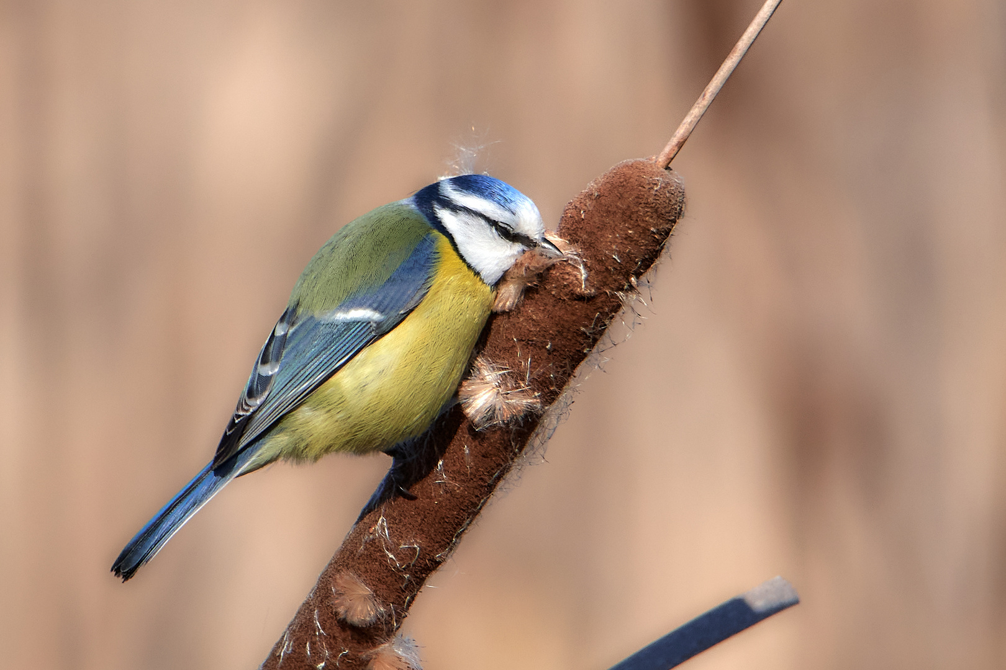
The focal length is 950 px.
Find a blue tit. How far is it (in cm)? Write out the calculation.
Location: (368, 337)
Edge pixels: (124, 579), (516, 190)
Size in pixels = √((516 − 124)² + (579 − 190)²) = 552 px
True size ≈ 10.3 cm
Distance from the camera = focal length × true size / size in pixels = 950 × 10.3 / 552 = 17.7 cm
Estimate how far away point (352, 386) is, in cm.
17.6
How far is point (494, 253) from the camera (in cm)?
17.6
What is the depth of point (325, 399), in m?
0.178
